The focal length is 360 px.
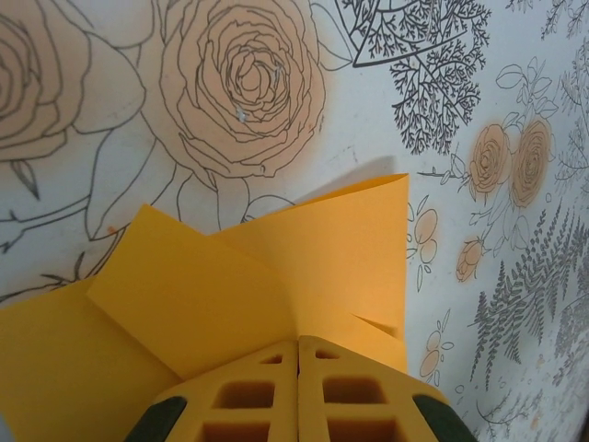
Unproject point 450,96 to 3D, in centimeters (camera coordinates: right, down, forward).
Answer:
(5.0, -3.9, 11.2)

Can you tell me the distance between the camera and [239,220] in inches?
2.99

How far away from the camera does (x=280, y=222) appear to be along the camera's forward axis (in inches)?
3.20

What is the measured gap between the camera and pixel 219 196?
0.07m

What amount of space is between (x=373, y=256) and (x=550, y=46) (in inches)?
4.91

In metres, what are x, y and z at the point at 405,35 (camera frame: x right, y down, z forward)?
(0.030, -0.048, 0.094)

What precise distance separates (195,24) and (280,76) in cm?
1.9

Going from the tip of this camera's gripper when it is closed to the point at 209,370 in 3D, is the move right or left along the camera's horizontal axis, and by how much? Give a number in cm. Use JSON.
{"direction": "left", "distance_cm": 1.9}

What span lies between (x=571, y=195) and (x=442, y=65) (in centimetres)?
15.8

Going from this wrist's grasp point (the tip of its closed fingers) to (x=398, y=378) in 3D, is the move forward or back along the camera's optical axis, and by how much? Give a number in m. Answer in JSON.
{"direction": "back", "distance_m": 0.025}

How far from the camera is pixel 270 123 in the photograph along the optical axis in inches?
2.96

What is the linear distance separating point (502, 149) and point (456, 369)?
98mm

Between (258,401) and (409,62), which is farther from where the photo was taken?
(409,62)

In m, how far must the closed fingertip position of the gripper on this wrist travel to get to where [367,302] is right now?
0.03

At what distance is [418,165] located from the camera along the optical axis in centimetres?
11.0

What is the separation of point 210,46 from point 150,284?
0.04m

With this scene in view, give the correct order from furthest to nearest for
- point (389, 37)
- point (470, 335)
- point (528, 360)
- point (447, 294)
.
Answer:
point (528, 360) → point (470, 335) → point (447, 294) → point (389, 37)

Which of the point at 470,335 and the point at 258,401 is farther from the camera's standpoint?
the point at 470,335

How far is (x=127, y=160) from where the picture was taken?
0.197ft

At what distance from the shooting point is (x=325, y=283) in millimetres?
93

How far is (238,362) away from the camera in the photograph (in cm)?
7.7

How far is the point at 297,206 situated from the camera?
0.275 ft

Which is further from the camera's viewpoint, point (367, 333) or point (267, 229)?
point (367, 333)

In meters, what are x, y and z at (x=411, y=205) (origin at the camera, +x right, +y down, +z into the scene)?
(0.038, -0.005, 0.112)

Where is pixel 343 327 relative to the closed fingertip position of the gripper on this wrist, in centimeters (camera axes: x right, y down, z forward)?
(1.3, -0.5, 0.7)

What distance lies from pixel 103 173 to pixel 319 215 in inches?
1.87

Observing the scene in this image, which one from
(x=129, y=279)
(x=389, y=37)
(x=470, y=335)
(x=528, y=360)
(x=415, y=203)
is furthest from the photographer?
(x=528, y=360)
